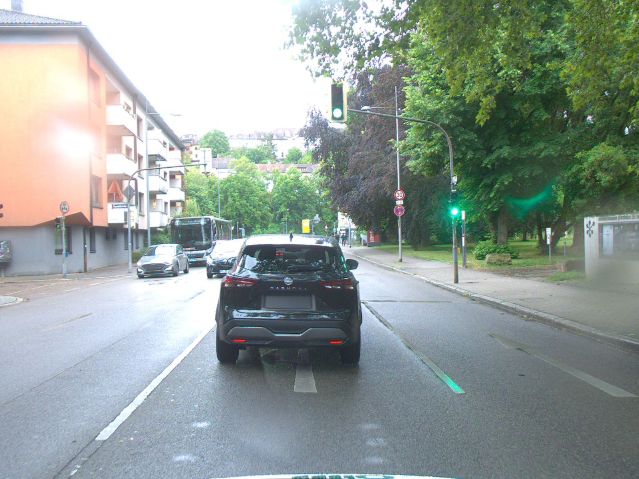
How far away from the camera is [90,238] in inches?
1383

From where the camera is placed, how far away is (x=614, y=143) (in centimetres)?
2809

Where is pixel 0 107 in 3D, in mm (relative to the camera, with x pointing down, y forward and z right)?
(-6311, 31952, -15928)

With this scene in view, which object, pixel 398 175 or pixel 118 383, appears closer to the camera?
pixel 118 383

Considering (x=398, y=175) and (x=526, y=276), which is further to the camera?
(x=398, y=175)

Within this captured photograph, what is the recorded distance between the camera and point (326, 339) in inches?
290

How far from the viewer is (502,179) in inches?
1264

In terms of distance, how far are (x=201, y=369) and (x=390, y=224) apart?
59885 mm

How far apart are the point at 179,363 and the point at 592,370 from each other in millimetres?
5072

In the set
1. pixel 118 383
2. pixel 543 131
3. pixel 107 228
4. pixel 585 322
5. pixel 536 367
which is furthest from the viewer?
pixel 107 228

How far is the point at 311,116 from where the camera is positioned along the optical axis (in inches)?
2451

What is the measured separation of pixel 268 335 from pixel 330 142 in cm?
5503

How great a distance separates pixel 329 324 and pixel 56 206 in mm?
28315

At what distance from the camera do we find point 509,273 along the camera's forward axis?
2535 cm

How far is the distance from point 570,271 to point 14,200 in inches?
1025

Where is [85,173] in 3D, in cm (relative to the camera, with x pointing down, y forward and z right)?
(-327, 3297, -1203)

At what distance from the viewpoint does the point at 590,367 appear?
810cm

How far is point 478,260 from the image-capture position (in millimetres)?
32073

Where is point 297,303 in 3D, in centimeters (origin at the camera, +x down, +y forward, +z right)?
(70, 741, -25)

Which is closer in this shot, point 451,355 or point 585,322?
point 451,355

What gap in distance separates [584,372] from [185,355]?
198 inches

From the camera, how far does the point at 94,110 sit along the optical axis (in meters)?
35.1

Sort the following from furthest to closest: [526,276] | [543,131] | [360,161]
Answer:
[360,161] → [543,131] → [526,276]
